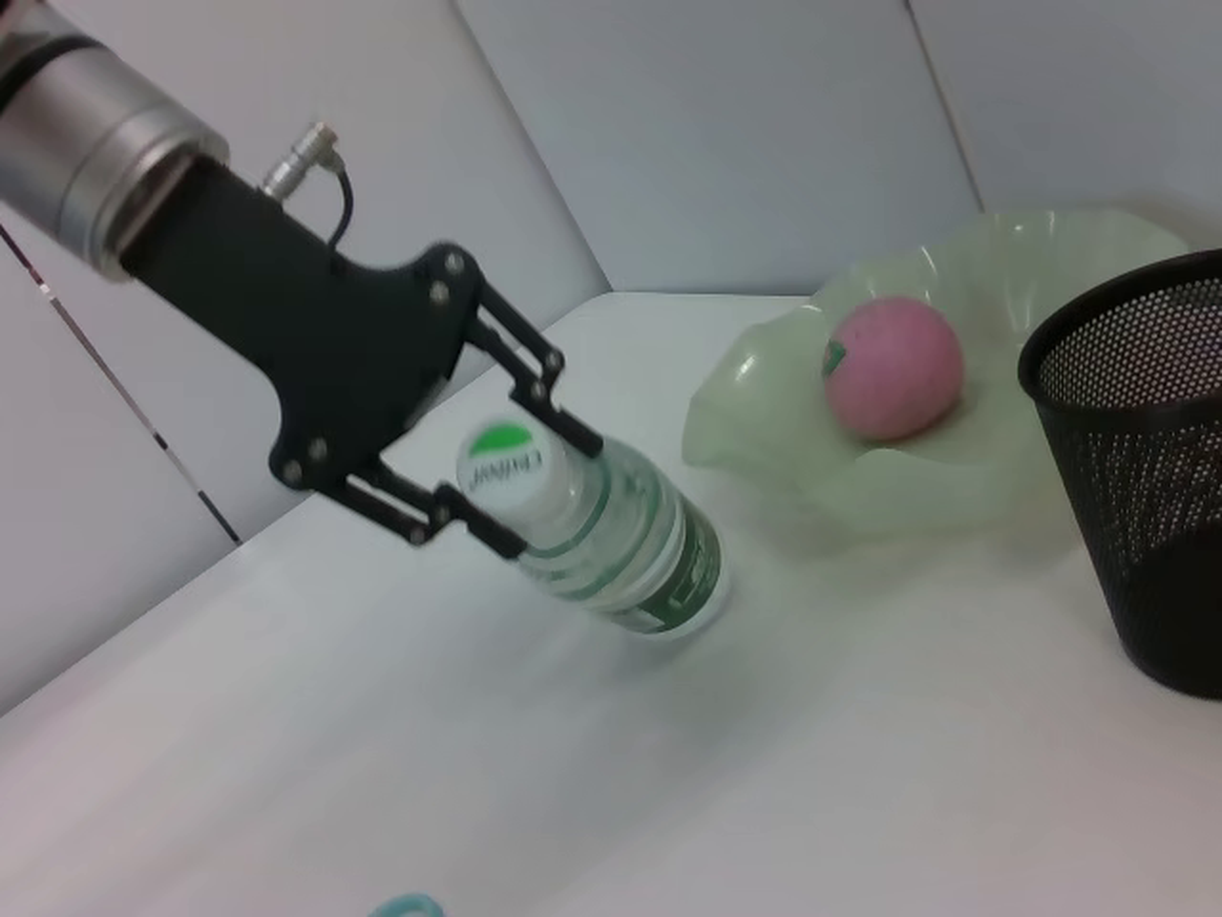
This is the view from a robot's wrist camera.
Determine the physical width of the bottle. Round it. Answer: About 0.07 m, judging by the image.
What's farther from the viewpoint: the pink peach or the bottle? Answer: The pink peach, by depth.
Find the depth of the green fruit plate. Round it. Answer: The camera is 0.54 m from the green fruit plate.
